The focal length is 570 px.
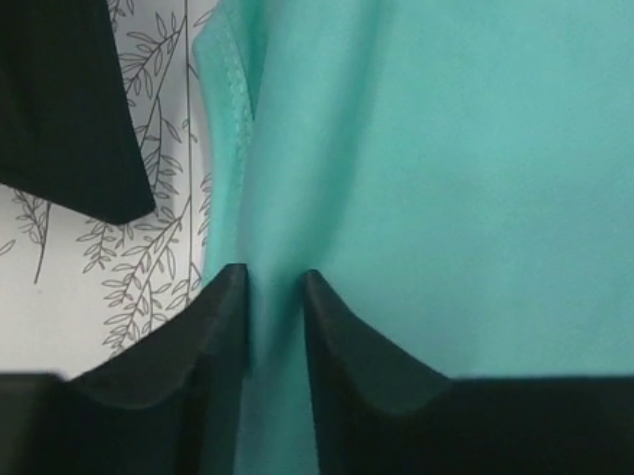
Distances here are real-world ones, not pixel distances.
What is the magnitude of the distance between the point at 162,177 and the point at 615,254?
0.448ft

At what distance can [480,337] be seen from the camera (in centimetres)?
16.6

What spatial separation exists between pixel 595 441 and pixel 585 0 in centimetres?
17.8

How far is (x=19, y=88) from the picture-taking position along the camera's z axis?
11.6cm

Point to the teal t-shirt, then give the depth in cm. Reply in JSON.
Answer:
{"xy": [490, 120], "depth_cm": 17.3}

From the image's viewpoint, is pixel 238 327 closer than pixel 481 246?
Yes

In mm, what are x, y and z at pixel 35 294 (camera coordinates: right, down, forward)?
(-86, 17, 167)

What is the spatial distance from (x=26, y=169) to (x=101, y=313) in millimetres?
58

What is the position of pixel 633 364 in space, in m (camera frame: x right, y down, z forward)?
(0.089, 0.036, 0.167)

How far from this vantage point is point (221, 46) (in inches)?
6.36

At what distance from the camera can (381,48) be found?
16.9 centimetres

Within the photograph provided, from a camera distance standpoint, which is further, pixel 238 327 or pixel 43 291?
pixel 43 291

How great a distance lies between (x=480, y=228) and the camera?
168 mm

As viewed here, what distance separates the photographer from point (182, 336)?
0.094 metres

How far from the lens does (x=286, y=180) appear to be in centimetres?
15.5

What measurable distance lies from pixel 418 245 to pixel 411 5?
73mm

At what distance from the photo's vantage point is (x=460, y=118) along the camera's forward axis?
0.566 feet
